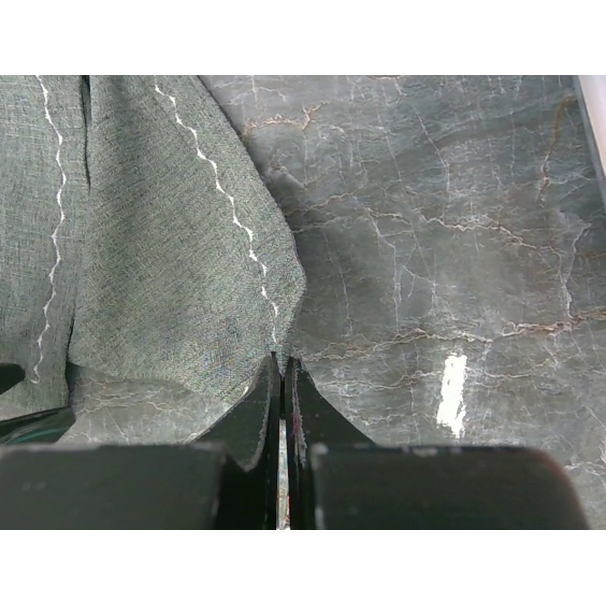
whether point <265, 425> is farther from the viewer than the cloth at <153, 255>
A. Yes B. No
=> B. No
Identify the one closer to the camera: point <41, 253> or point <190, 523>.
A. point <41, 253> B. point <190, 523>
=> B. point <190, 523>
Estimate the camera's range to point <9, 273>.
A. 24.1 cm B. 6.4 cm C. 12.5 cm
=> A. 24.1 cm
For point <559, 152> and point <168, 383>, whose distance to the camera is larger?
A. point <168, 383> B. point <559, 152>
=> A. point <168, 383>
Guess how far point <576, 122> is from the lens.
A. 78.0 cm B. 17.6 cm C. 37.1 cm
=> B. 17.6 cm
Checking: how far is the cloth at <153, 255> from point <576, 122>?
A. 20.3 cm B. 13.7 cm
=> A. 20.3 cm
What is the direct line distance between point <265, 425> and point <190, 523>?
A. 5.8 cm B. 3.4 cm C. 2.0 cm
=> A. 5.8 cm
